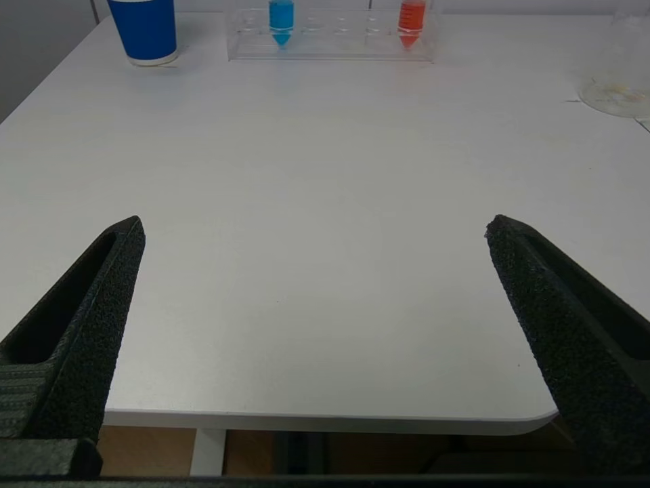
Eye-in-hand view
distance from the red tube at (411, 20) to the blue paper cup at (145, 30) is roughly 11.9 inches
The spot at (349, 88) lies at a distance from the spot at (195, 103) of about 6.4 inches.
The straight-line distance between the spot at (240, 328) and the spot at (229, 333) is 0.3 inches.
